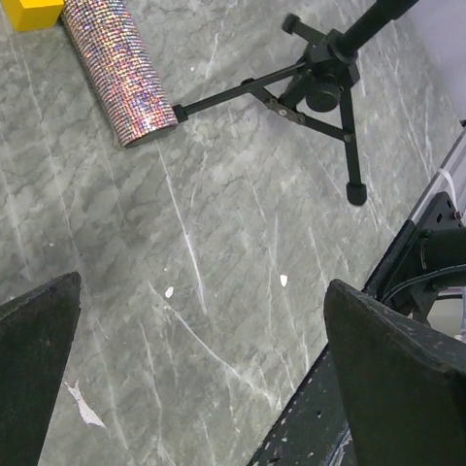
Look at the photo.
State the distance between the gripper fingertips and the glittery copper microphone at (97, 19). Give it in mm. Tell me briefly. It measures 186 millimeters.
